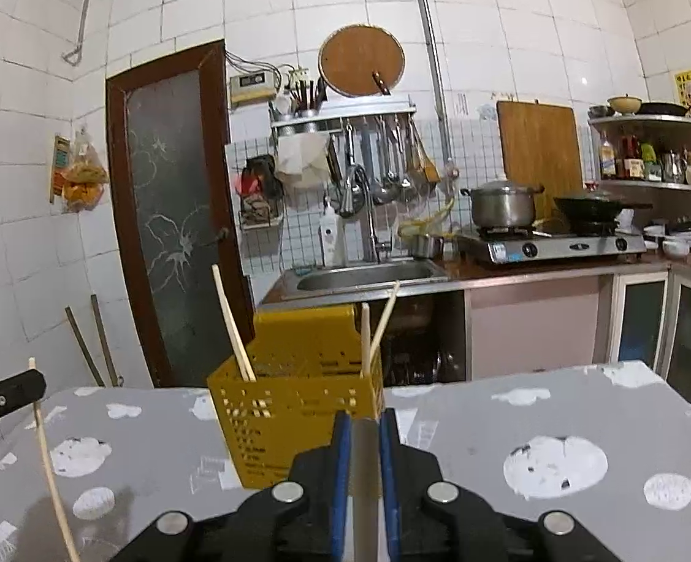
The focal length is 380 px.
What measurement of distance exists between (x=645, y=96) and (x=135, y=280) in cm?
294.7

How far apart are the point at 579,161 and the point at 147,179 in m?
2.059

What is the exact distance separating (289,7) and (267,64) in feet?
1.069

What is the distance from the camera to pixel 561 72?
1464 millimetres

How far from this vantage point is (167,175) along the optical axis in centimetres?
157.4

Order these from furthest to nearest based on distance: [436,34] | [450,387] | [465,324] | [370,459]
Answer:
[436,34]
[465,324]
[450,387]
[370,459]

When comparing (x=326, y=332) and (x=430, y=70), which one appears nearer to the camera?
(x=326, y=332)

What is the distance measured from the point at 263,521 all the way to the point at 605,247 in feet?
4.708

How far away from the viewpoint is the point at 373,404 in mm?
296

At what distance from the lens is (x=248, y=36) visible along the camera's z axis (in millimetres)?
1435

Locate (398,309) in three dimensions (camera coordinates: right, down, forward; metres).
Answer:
(0.166, 0.088, 1.169)

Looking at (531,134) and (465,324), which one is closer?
(465,324)

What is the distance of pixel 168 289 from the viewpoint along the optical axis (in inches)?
66.34

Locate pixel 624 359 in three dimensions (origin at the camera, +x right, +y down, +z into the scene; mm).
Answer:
(1076, 274, 1145)

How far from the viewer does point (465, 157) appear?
61.11 inches

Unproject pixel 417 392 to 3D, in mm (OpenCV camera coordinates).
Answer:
(96, 148, 481)

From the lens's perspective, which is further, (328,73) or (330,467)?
(328,73)

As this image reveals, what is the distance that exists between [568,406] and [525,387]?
0.227 ft

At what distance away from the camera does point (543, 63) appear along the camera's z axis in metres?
1.459

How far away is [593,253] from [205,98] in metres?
1.702

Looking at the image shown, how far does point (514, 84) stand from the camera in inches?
58.50

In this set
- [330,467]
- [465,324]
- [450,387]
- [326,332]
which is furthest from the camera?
[465,324]

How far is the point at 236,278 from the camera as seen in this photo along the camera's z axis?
1.656m
